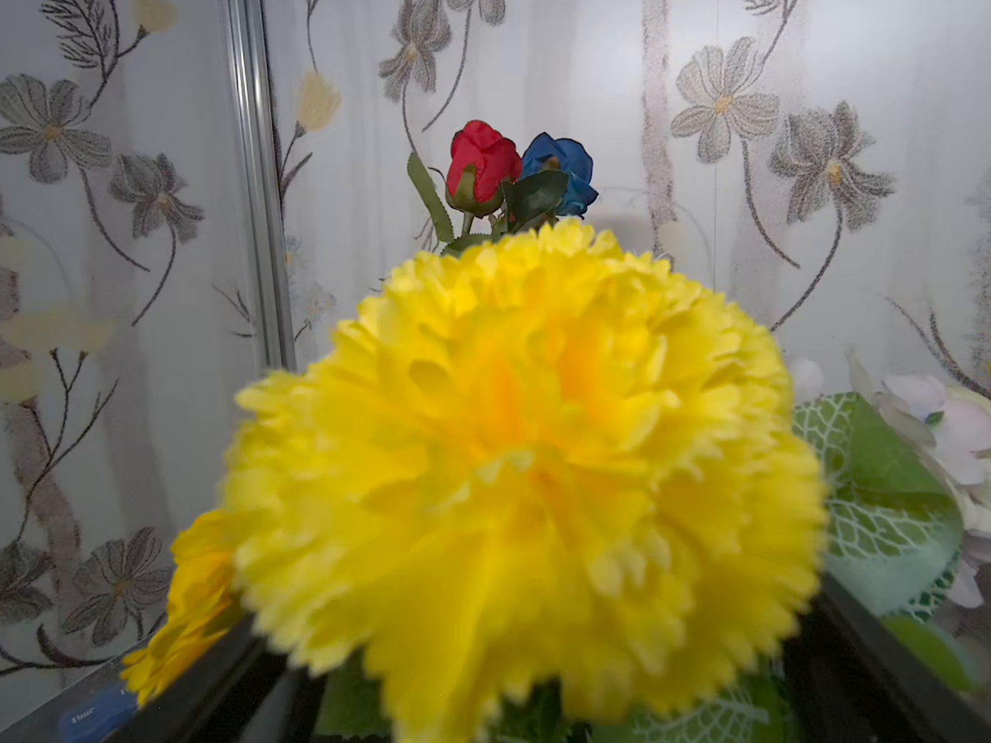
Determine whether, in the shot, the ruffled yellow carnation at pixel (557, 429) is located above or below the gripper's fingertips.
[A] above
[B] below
A
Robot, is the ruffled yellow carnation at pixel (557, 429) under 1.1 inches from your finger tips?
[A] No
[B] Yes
A
